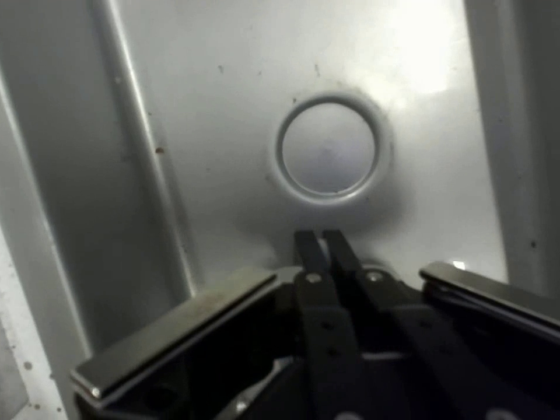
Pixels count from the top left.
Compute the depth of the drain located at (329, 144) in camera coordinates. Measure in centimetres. About 17.4 cm.
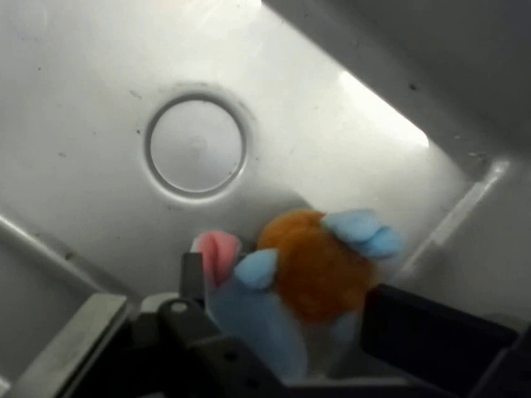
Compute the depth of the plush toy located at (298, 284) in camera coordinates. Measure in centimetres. About 15.8 cm.
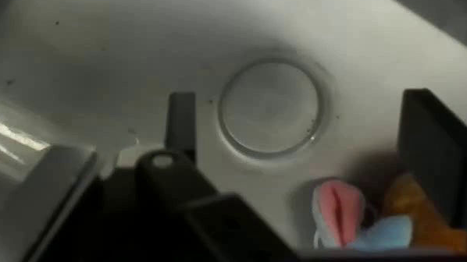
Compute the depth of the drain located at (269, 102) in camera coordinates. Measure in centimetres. About 21.9 cm.
